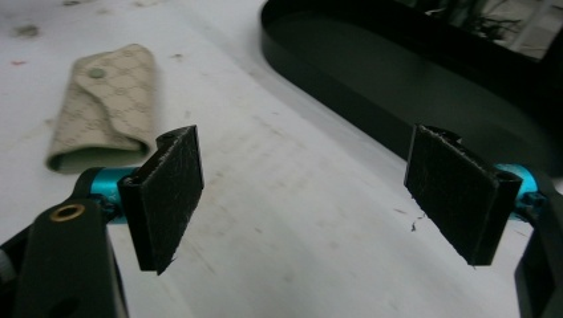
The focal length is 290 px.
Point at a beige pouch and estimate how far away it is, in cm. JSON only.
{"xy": [102, 138], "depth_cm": 18.9}
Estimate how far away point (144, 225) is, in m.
0.072
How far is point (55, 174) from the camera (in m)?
0.186
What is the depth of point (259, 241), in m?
0.166
